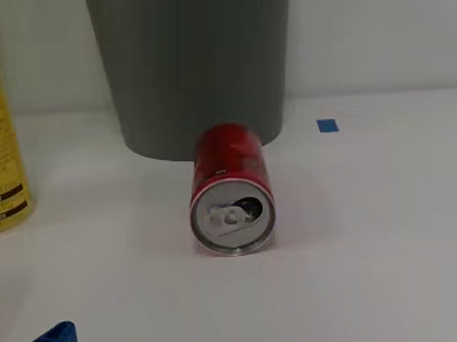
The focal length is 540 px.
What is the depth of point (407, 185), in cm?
41.9
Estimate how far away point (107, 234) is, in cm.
36.6
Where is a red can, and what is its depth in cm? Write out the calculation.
Location: (231, 197)
Endpoints: (193, 189), (270, 189)
Apparent span = 270 − 193 = 77 px
Real span ≈ 4.6 cm
Distance from the camera = focal length × real span ÷ apparent span = 540 × 4.6 ÷ 77 = 32.3 cm
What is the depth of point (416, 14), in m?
0.61
